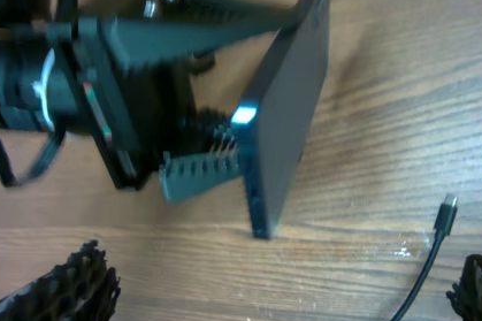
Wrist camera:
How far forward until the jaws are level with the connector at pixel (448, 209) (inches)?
About 6.0 in along the axis.
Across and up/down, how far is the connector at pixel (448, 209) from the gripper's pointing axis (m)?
Move the gripper 0.113 m right and 0.091 m down.
